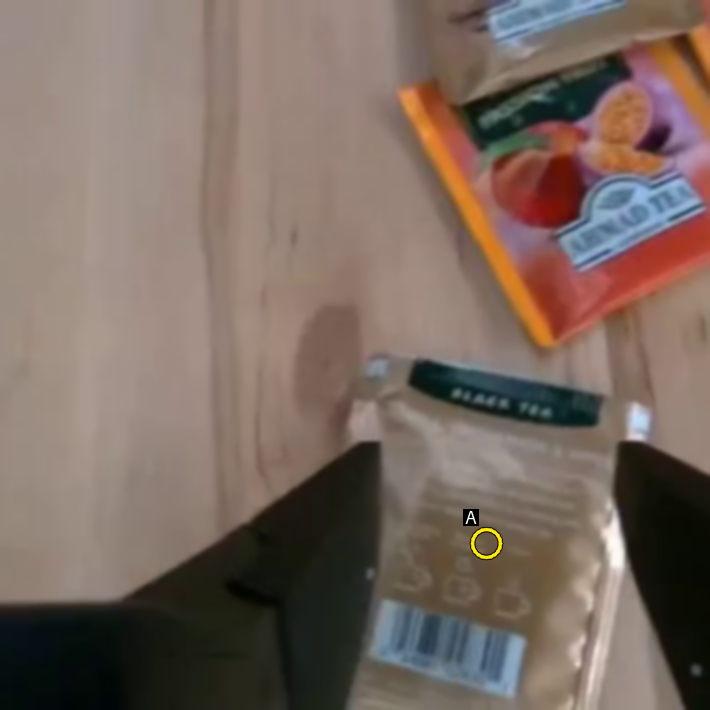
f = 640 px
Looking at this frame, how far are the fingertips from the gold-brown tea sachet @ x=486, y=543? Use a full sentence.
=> The gap between the jaw tips and the gold-brown tea sachet @ x=486, y=543 is about 3.8 cm.
